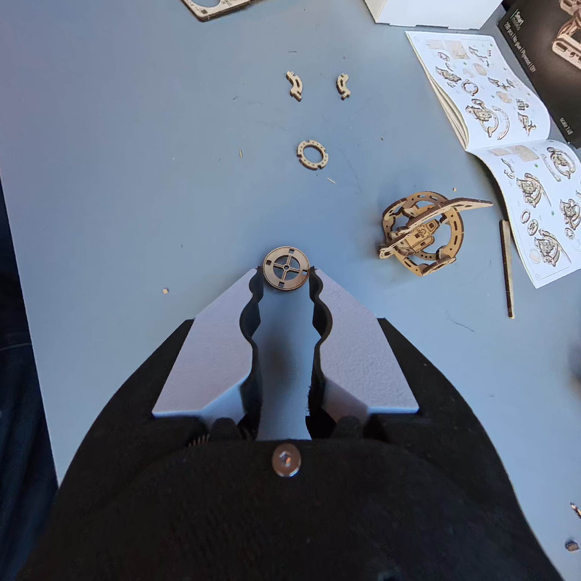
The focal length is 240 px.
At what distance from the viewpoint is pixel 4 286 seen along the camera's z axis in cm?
14.5

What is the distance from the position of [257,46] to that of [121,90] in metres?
0.121

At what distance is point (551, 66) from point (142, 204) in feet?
1.580

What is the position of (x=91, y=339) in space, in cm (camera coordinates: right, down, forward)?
(-10.6, 2.6, 13.0)

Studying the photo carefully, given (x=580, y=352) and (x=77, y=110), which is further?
(x=580, y=352)

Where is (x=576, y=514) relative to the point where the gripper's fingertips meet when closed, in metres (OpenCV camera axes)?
(0.212, 0.178, 0.026)

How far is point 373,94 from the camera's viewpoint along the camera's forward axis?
0.762ft

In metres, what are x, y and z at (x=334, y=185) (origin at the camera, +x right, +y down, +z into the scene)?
(0.036, -0.085, 0.196)

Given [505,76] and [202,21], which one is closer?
[202,21]

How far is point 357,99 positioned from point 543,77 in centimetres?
27.8

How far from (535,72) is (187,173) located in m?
0.448

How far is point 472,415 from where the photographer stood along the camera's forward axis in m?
0.062

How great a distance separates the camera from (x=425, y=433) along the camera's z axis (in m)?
0.058

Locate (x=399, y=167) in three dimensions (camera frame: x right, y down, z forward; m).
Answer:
(0.098, -0.110, 0.219)

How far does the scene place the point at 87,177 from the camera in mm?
149

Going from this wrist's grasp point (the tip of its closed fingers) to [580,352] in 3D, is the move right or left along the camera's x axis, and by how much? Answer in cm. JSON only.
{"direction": "right", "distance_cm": 26.5}

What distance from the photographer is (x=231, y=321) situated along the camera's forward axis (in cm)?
9.3

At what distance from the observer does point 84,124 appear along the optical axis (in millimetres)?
156

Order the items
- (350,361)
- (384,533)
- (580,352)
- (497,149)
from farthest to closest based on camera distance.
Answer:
1. (497,149)
2. (580,352)
3. (350,361)
4. (384,533)

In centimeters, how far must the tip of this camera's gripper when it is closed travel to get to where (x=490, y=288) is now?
18.5

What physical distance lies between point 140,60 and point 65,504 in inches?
9.98

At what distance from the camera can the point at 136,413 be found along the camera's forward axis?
63 millimetres

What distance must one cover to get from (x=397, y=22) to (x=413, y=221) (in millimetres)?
280

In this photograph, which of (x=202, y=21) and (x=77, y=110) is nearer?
(x=77, y=110)

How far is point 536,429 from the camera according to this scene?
18.9cm

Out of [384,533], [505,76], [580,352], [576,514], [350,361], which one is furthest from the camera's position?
[505,76]

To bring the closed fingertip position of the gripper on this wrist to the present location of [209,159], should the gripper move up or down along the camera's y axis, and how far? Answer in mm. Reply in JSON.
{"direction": "up", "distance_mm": 80}
